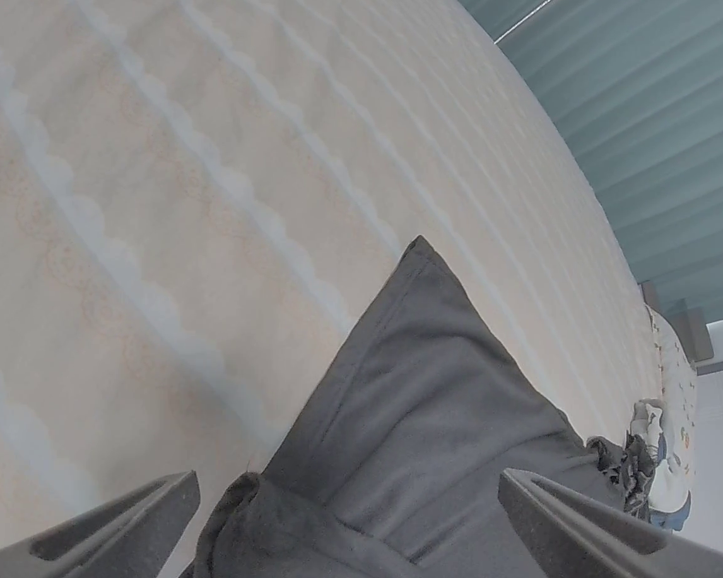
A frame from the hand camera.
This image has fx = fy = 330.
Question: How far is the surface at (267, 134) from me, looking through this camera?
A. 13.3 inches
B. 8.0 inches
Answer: B. 8.0 inches

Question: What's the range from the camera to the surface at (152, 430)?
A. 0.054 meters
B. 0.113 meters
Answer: B. 0.113 meters

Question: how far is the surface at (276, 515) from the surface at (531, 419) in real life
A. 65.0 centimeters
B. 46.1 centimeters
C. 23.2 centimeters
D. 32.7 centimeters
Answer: C. 23.2 centimeters

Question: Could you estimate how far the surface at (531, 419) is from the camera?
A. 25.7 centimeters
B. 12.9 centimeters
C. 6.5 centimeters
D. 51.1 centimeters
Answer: A. 25.7 centimeters

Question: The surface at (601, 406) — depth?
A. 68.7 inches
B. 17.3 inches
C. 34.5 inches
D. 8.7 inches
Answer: B. 17.3 inches

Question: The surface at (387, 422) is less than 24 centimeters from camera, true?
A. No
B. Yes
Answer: B. Yes

